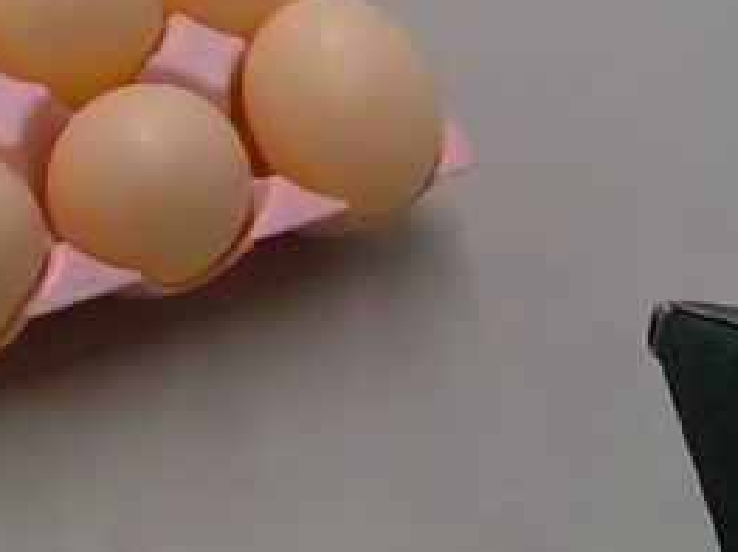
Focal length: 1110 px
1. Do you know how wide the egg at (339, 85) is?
That'd be about 44 mm.
